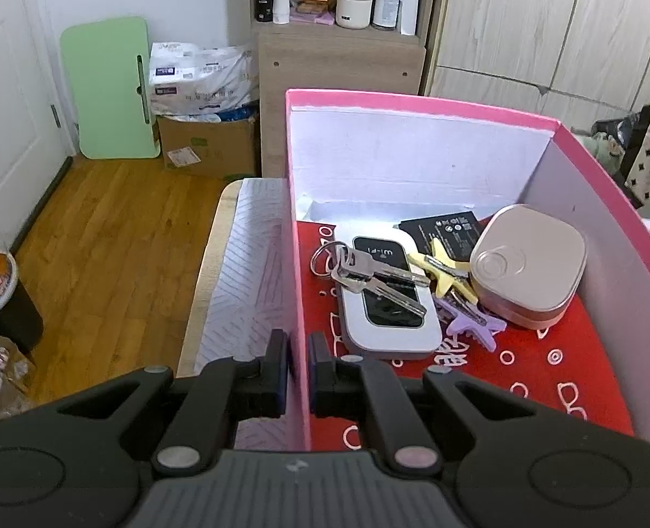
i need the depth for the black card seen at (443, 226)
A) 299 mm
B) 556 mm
A
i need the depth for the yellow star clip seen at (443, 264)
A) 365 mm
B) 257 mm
B
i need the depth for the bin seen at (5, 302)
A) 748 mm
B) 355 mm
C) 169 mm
A
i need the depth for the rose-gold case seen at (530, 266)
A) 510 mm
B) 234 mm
B
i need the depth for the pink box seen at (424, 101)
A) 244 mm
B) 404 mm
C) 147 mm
A
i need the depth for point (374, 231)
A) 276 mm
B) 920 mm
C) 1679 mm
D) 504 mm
A
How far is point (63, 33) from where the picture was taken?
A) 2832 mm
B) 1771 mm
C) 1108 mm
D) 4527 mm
C
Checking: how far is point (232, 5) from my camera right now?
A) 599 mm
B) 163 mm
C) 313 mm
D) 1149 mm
D
